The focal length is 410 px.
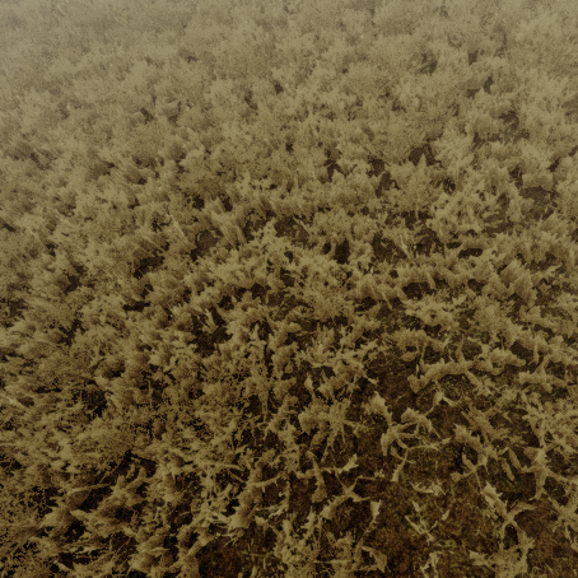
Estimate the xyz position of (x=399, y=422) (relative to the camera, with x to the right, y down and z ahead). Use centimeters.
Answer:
(109, 128, 394)

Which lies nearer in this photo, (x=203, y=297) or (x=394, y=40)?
(x=203, y=297)

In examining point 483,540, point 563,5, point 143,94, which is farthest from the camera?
point 143,94

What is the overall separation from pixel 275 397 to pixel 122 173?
4218 mm

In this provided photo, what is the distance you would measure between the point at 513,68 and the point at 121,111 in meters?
6.26

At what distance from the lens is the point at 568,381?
11.3ft

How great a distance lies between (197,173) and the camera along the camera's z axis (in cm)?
566

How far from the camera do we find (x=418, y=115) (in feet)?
17.4

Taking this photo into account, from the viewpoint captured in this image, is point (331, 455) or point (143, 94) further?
point (143, 94)

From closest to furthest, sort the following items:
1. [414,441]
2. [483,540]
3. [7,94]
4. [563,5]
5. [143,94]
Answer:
1. [483,540]
2. [414,441]
3. [563,5]
4. [143,94]
5. [7,94]

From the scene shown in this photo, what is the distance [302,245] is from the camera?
16.0 ft

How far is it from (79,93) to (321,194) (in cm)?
543

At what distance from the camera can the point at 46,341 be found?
5250 mm

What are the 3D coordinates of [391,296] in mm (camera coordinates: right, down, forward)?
(1180, 69, 4527)

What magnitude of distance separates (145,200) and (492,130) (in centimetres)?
498

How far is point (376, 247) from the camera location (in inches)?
195

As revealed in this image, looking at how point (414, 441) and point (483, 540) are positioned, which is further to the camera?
point (414, 441)

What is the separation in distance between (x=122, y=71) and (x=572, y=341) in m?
8.56

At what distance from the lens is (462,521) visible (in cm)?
344

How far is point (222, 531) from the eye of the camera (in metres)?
3.95

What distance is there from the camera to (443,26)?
20.2 feet

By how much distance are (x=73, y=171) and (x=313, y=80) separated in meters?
3.89

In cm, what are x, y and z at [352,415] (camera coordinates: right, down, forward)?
(65, 125, 409)
